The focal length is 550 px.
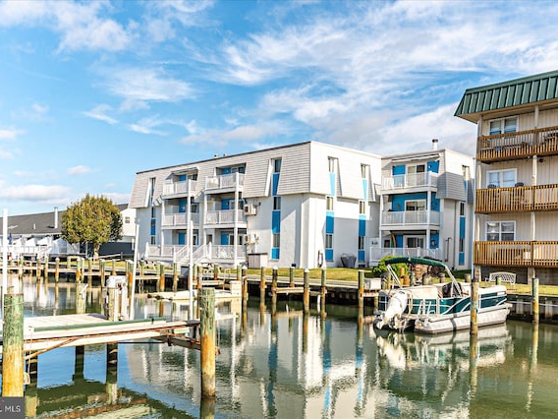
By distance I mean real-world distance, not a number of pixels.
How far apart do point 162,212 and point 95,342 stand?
137ft

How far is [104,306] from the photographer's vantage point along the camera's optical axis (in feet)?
51.5

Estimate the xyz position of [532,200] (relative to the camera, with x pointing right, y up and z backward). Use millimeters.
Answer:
(13975, 513, -30423)

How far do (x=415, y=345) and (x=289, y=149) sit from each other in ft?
80.5

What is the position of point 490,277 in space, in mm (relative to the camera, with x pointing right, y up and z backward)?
(11770, -3798, -30704)

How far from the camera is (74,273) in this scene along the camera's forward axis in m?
54.7

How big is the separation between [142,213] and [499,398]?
49.4m

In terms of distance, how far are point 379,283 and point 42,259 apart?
4797cm

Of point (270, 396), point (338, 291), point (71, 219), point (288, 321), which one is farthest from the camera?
point (71, 219)

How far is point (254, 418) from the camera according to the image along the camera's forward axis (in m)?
12.5

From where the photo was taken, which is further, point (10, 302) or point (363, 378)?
point (363, 378)

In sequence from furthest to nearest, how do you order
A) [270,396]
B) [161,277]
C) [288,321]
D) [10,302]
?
[161,277]
[288,321]
[270,396]
[10,302]

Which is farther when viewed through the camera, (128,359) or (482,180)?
(482,180)

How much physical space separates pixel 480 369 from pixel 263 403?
26.1 ft

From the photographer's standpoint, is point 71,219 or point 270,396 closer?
point 270,396

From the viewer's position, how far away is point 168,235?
54.5m

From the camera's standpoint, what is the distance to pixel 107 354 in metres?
16.6

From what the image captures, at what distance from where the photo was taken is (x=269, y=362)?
1814cm

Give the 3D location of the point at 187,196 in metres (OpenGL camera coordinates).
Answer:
(-8.56, 1.23, -51.04)

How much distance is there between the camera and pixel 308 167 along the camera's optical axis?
136 ft

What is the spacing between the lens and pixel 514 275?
30235 millimetres

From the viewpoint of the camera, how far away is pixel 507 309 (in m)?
26.3

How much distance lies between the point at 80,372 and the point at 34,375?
5.49 feet
